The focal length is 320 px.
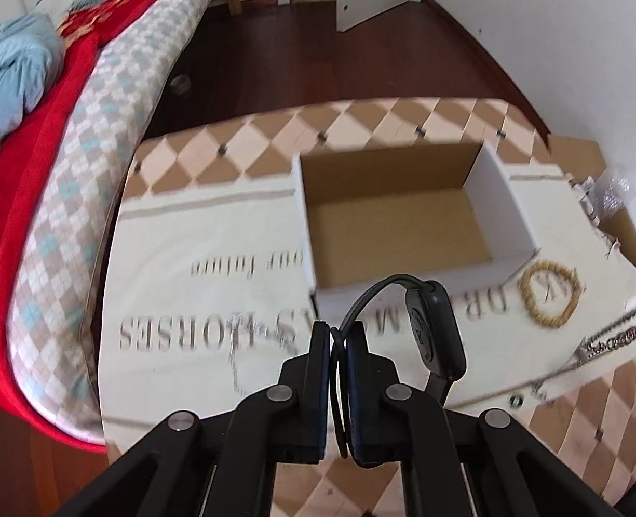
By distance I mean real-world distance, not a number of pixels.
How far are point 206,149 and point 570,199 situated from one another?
0.471 meters

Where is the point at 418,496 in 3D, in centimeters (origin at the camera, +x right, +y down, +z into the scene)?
(1.9, 4.6, 4.7)

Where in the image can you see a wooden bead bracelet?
(550, 291)

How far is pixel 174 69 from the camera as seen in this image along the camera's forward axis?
127.2 centimetres

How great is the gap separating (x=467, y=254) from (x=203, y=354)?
26.2 cm

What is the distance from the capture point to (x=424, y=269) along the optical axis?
0.282 meters

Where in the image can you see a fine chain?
(538, 388)

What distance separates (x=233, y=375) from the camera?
25.2cm

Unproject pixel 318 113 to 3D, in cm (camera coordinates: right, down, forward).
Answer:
(-0.2, -18.6, 38.0)

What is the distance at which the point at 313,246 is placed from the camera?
0.297m

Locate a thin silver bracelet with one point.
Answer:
(257, 330)

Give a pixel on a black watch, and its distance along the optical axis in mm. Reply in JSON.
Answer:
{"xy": [430, 330], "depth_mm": 106}

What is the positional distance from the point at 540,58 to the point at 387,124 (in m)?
1.022

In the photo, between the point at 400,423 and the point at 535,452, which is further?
the point at 400,423

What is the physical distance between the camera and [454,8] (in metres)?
1.256

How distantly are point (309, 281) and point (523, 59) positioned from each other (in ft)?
4.381

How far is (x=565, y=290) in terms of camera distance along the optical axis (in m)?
0.261

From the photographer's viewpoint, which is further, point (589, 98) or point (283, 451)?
point (589, 98)

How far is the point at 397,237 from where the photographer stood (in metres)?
0.297

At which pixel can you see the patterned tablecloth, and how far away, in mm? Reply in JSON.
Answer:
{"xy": [208, 288], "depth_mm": 287}

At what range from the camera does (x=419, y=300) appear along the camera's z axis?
111mm

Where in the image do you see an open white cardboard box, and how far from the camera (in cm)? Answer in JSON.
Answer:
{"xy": [405, 216], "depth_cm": 30.6}
